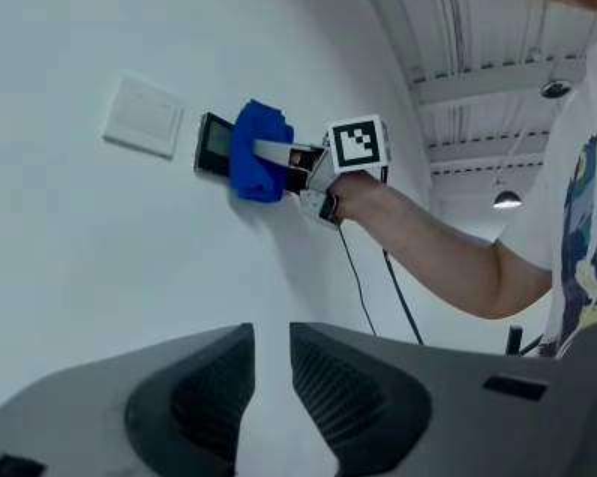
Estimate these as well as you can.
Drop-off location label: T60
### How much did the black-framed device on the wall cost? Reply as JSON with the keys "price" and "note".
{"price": null, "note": "The photo doesn't show what the device cost, so I can't tell."}

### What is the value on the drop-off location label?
It is T60.

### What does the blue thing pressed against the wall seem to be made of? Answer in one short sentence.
It seems to be made of soft fabric.

### Identify the one closer to the camera: pixel (408, 150) or pixel (269, 330). Answer in a sentence.
Pixel (269, 330) is closer.

### i need the depth for the panel @ (215, 146)
Tell me briefly.
Somewhere near 0.296 metres.

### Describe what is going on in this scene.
A person in a white patterned shirt reaches toward a white wall with a gripper device that has a black-and-white square marker on it. The gripper holds a blue cloth against a small dark-screened device, next to a white switch plate. Another gripper's two jaws show at the bottom, and a white ceiling with hanging lamps is visible at the upper right.

